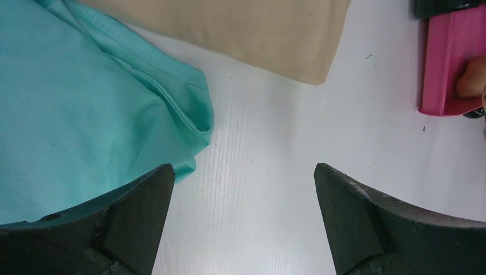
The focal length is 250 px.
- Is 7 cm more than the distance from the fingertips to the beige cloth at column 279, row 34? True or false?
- False.
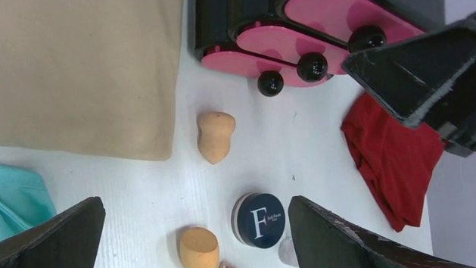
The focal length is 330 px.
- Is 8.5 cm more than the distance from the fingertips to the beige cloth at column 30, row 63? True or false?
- False.
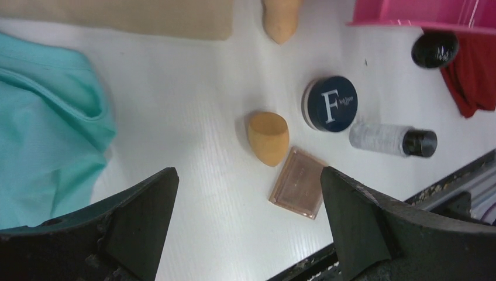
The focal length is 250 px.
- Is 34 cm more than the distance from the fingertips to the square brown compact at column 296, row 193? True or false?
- True.
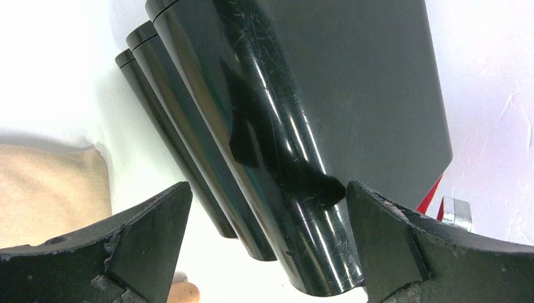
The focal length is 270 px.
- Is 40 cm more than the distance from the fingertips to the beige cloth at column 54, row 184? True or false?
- True.
